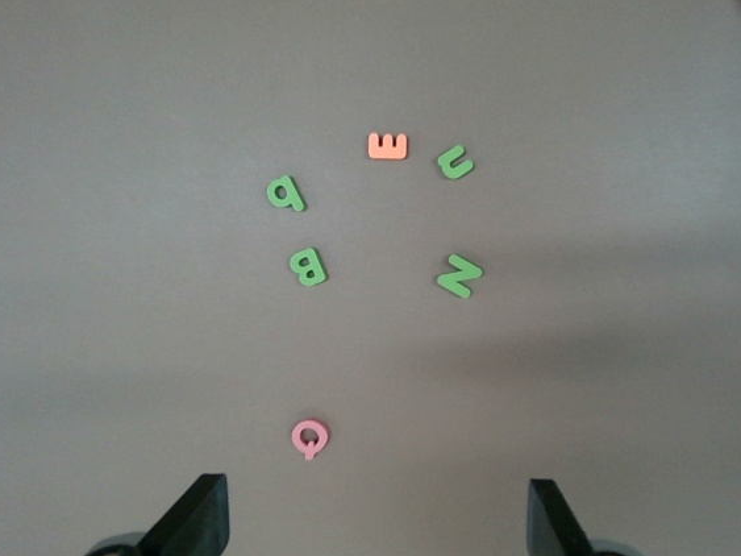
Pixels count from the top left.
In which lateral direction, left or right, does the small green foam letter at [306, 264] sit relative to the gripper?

left

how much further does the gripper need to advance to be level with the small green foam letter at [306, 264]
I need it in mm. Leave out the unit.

296

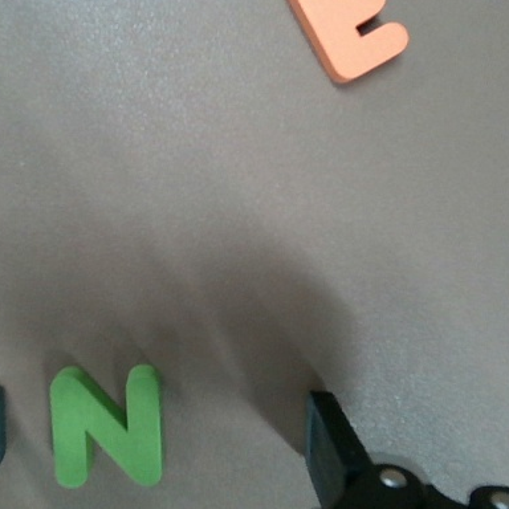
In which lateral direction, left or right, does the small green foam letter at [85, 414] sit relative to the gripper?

left

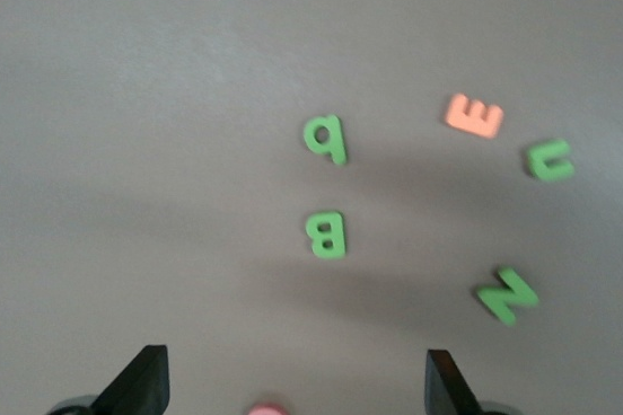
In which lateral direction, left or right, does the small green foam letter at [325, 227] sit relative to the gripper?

right

